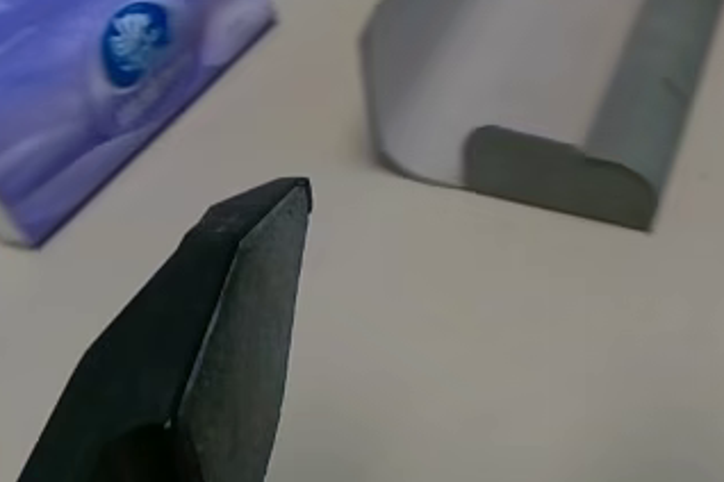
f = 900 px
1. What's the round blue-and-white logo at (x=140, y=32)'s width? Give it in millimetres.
The round blue-and-white logo at (x=140, y=32): about 26 mm.
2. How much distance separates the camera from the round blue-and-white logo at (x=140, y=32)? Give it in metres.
Roughly 0.264 m.
